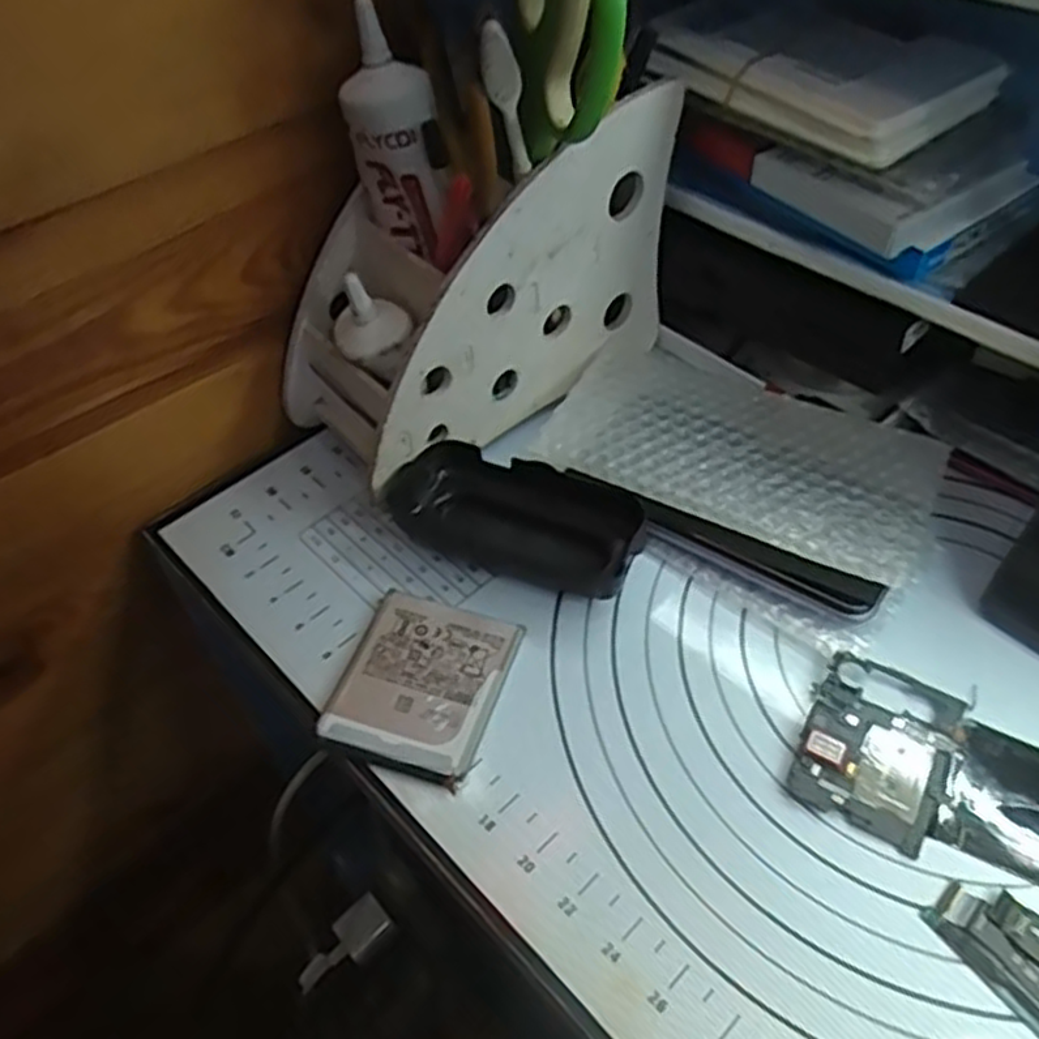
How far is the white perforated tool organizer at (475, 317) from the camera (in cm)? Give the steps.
Edges: (290, 419), (682, 87)
True span ≈ 24.0 cm
Span in pixels = √((682 − 290)² + (419 − 87)²) = 514 px
Focal length ≈ 870 px
Depth = focal length × true span / span in pixels = 870 × 24.0 / 514 = 40.6 cm
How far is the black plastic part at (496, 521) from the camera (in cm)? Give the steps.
Edges: (388, 480), (636, 555)
True span ≈ 11.5 cm
Span in pixels = √((636 − 388)² + (555 − 480)²) = 259 px
Depth = focal length × true span / span in pixels = 870 × 11.5 / 259 = 38.6 cm
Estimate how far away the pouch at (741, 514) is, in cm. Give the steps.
Edges: (542, 429), (922, 556)
True span ≈ 18.2 cm
Span in pixels = √((922 − 542)² + (556 − 429)²) = 401 px
Depth = focal length × true span / span in pixels = 870 × 18.2 / 401 = 39.5 cm
